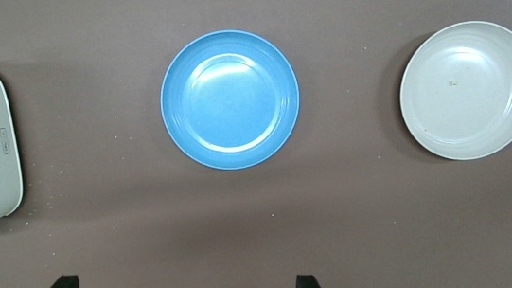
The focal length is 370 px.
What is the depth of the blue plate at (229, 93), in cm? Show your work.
Actual span ≈ 19.9 cm
Opposite edges: (229, 30), (229, 169)
Apparent span = 169 - 30 = 139 px
Depth = focal length · actual span / apparent span = 370 · 19.9 / 139 = 53.0 cm
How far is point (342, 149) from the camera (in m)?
0.559
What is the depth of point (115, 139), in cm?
55.9
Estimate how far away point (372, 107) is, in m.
0.549
